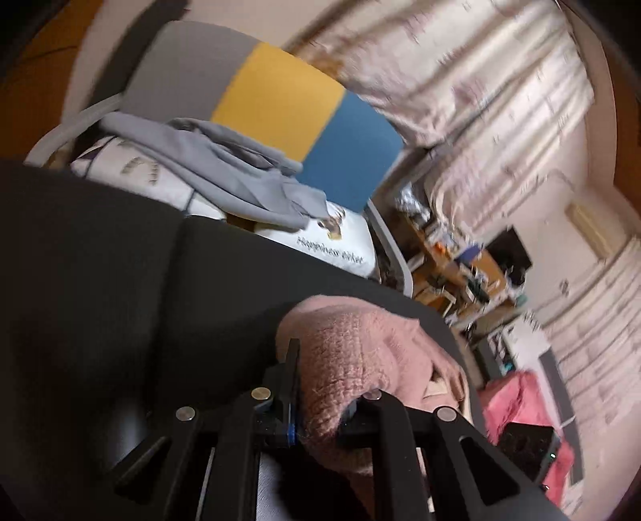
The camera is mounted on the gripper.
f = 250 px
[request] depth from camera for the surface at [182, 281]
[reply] Approximately 0.305 meters.
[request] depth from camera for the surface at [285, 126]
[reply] Approximately 0.749 meters.
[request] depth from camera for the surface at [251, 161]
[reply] Approximately 0.702 meters.
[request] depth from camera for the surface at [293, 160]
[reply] Approximately 0.809 meters.
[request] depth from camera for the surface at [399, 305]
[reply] Approximately 0.634 meters.
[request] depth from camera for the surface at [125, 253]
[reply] Approximately 0.266 meters.
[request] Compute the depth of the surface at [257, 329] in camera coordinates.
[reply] Approximately 0.335 meters.
